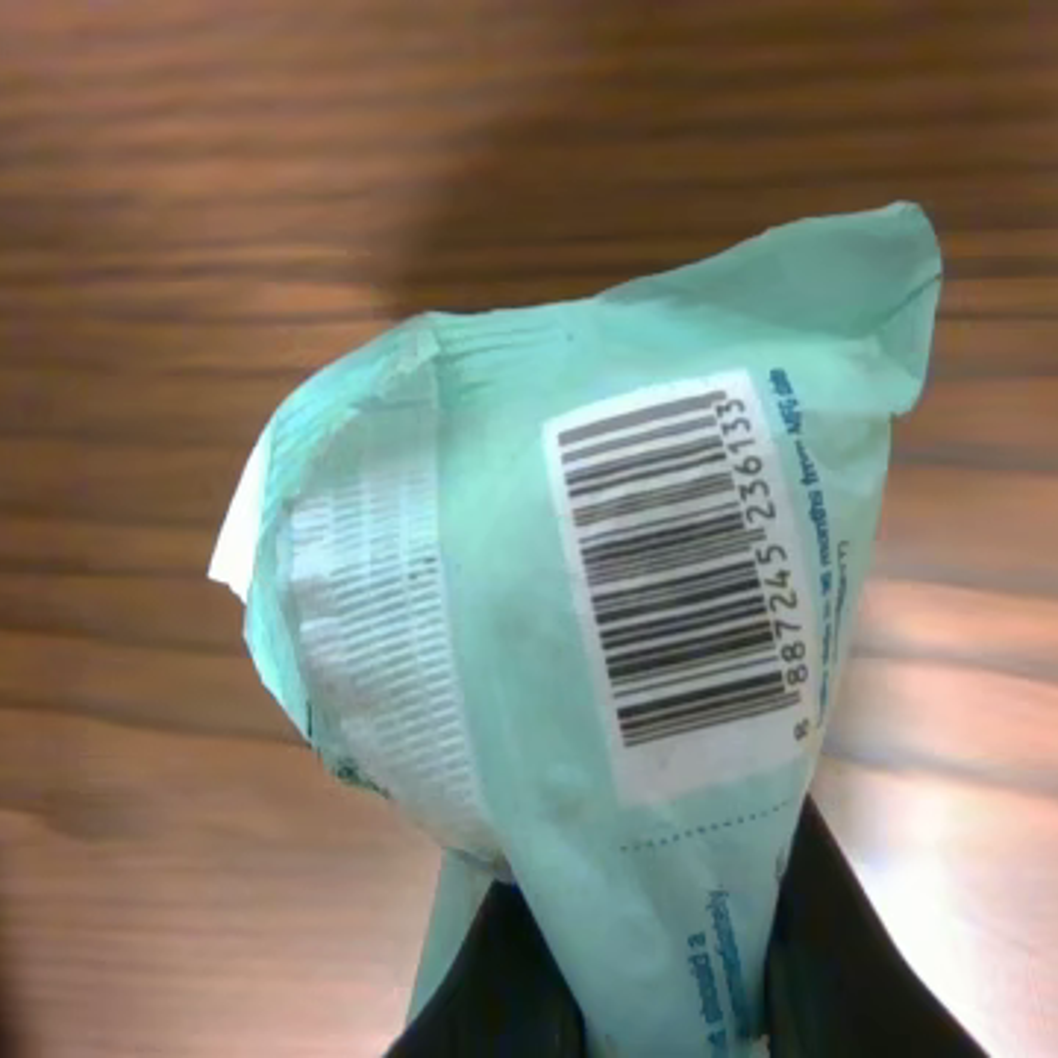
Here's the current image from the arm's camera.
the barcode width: 0.6 in
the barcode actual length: 1.0 in
